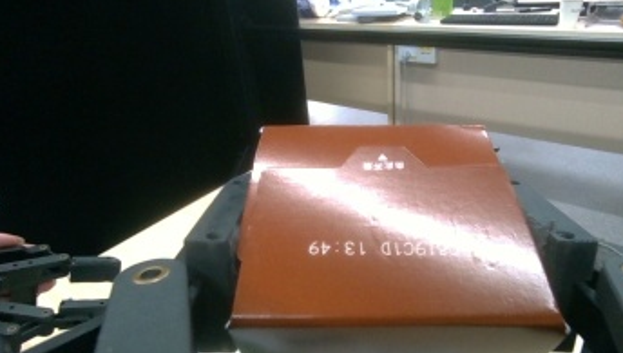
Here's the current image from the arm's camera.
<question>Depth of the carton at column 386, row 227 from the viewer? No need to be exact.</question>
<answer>around 0.07 meters</answer>
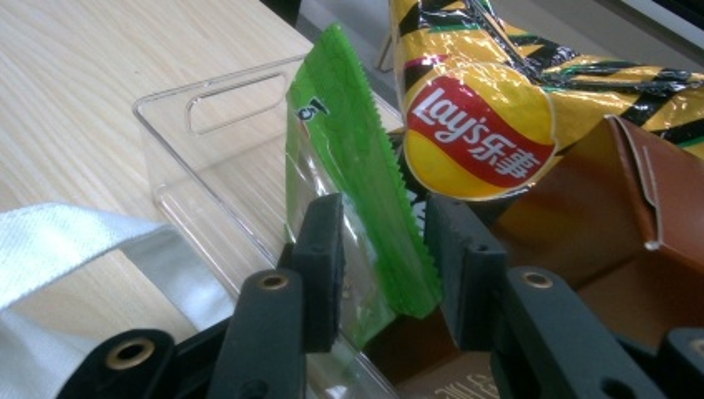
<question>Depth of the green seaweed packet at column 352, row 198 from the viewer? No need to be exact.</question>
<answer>around 0.11 meters</answer>
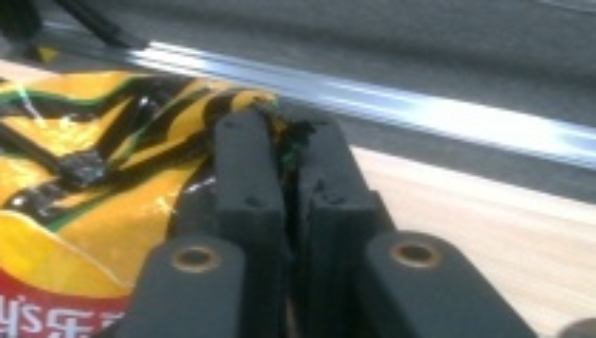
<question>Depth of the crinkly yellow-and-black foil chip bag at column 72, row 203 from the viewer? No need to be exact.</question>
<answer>around 0.12 meters</answer>
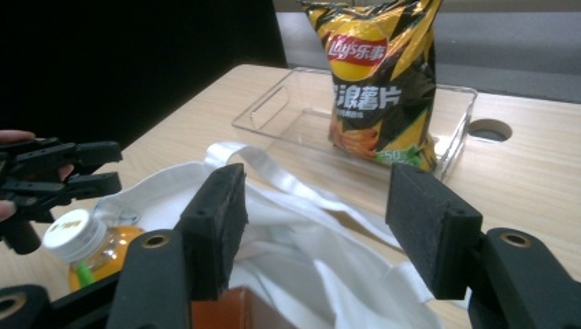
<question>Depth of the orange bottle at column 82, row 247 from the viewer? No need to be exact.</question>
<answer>around 0.18 meters</answer>
